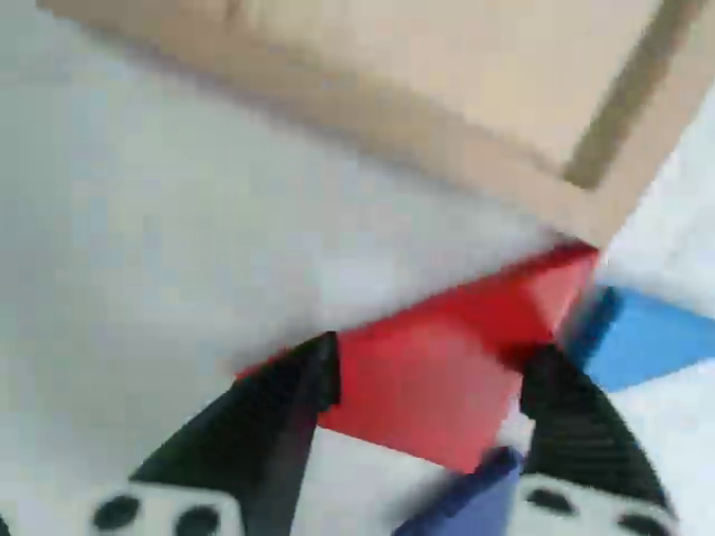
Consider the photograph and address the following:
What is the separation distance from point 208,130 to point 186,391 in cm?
6.6

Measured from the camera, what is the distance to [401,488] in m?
0.143

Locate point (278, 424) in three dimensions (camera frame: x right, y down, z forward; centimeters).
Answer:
(-1.7, 2.9, 9.2)

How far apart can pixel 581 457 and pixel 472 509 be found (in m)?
0.069

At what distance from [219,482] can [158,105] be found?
0.217ft

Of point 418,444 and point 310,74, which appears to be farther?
point 418,444

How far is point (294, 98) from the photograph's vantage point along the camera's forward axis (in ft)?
0.292

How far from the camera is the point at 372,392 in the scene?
0.124 meters

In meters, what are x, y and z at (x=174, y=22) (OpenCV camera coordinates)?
(-0.032, -0.041, 0.084)

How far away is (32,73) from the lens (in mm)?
89

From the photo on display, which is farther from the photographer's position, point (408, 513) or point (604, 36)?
point (408, 513)

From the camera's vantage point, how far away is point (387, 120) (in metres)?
0.091

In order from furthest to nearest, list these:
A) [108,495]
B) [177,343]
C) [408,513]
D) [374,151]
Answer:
[408,513]
[177,343]
[374,151]
[108,495]

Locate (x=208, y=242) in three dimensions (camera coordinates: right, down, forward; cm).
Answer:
(-3.4, -0.5, 10.5)

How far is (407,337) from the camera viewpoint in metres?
0.116

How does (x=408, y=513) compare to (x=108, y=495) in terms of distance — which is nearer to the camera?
(x=108, y=495)

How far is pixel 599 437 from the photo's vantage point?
0.087 m

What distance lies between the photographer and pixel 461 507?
140 millimetres

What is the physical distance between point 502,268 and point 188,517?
0.074 m

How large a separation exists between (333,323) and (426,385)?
2.9cm

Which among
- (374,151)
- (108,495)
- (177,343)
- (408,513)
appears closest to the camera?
(108,495)

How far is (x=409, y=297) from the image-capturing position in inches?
4.37

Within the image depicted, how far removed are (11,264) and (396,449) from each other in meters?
0.100
